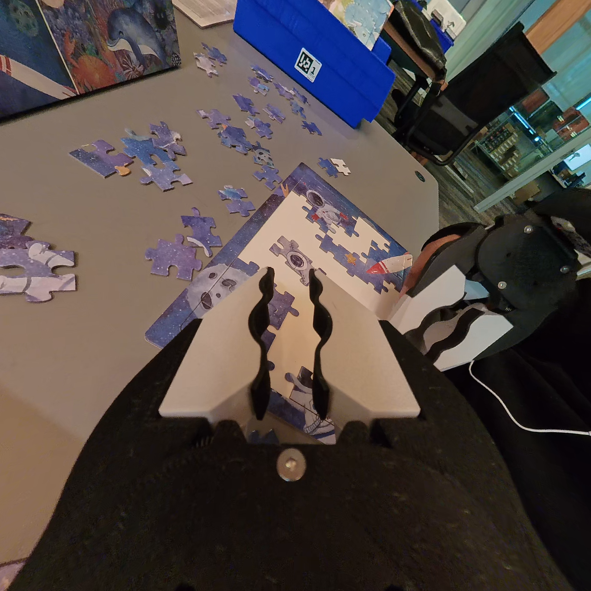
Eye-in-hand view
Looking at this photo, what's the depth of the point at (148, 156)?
It's roughly 216 millimetres from the lens.

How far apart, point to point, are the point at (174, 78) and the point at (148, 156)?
Estimated: 144 millimetres.

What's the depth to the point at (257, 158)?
It's about 294 millimetres away.

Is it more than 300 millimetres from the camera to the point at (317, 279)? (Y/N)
N.

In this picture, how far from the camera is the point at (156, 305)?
It's about 166 millimetres away.

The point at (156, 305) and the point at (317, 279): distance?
I'd say 114 millimetres.

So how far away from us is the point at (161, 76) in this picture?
273 millimetres or so.

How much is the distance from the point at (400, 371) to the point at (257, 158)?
Roughly 298 millimetres.

